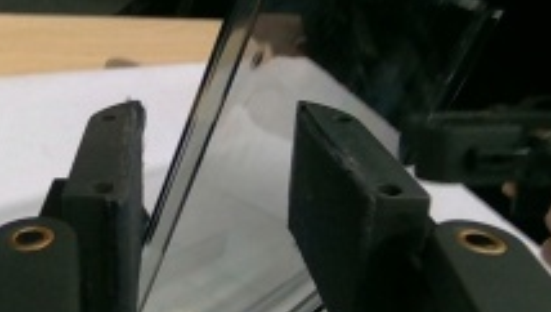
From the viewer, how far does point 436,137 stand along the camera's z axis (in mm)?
237

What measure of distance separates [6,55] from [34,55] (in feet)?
0.075

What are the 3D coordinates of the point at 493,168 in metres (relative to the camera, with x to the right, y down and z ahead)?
(0.084, 0.004, 0.241)

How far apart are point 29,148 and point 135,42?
0.231 m

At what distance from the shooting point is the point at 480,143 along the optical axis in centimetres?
24.0

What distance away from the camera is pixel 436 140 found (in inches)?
9.35

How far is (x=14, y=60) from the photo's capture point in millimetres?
358

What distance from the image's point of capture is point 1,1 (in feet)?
5.606

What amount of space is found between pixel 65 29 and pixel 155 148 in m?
0.165

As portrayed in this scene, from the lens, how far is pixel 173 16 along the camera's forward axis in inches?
59.02

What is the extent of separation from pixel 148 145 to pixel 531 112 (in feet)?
0.652

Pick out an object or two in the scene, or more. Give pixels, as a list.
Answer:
- lid (372, 47)

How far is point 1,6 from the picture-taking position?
1.682 meters

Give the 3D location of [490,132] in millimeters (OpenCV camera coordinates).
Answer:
(83, -10, 239)

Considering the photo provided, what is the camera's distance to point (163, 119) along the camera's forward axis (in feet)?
1.193
